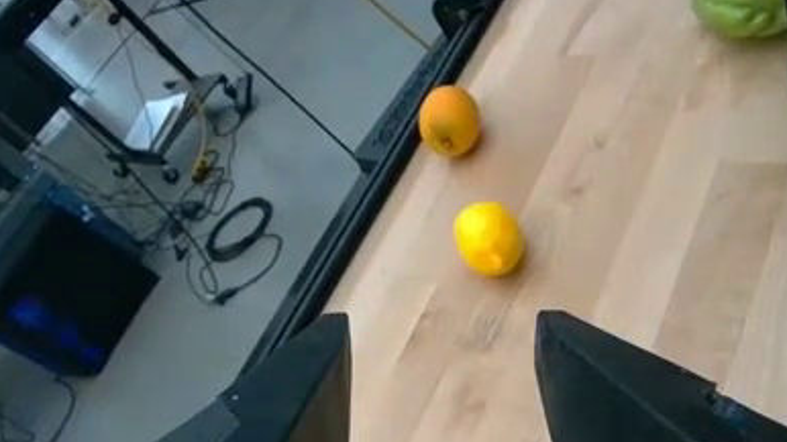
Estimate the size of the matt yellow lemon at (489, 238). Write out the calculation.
True size ≈ 5.7 cm
Edges: (489, 202), (489, 275)
Size in pixels = 275 − 202 = 73 px
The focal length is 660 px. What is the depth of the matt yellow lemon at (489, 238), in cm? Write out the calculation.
Depth = focal length × true size / size in pixels = 660 × 5.7 / 73 = 51.5 cm
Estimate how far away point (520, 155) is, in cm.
59.6
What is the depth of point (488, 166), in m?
0.61
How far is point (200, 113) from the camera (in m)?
3.32
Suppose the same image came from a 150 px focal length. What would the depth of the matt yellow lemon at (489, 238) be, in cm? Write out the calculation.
Depth = focal length × true size / size in pixels = 150 × 5.7 / 73 = 11.7 cm
